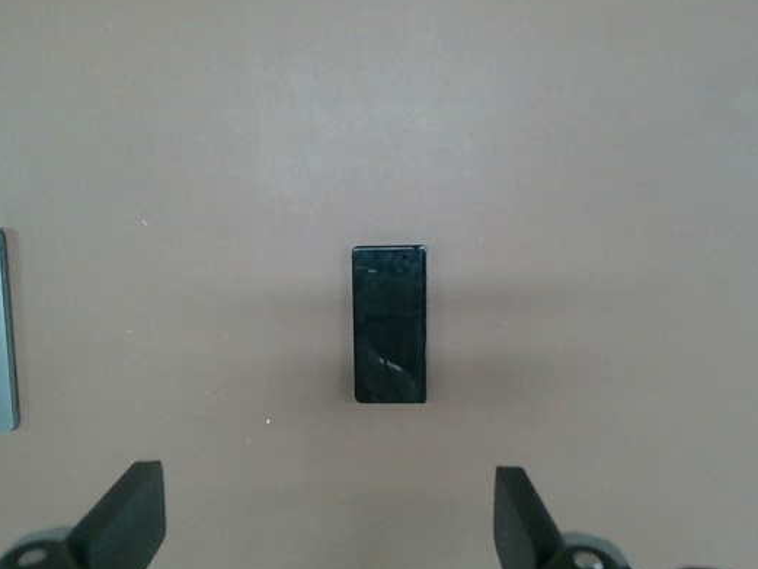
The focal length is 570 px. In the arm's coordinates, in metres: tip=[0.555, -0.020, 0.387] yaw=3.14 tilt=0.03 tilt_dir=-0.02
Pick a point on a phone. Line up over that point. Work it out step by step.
Phone: pixel (389, 272)
Where the gripper would land: (370, 290)
Error right in the image: about 0.018 m
Error up in the image: about 0.017 m
Image right, in the arm's axes = (cos(yaw), sin(yaw)) = (cos(3.14), sin(3.14)) = (-1.000, 0.002)
Image up, in the arm's axes = (-sin(yaw), cos(yaw)) = (-0.002, -1.000)
Move = error right * image right + error up * image up = 0.018 * (-1.000, 0.002) + 0.017 * (-0.002, -1.000) = (-0.018, -0.017) m
New position = tip + move = (0.555, -0.020) + (-0.018, -0.017) = (0.537, -0.037) m
Distance to move = sqrt((-0.018)^2 + (-0.017)^2) = 0.025 m
Already lined up (within 0.02 m)? 0.025 >= 0.02, so no
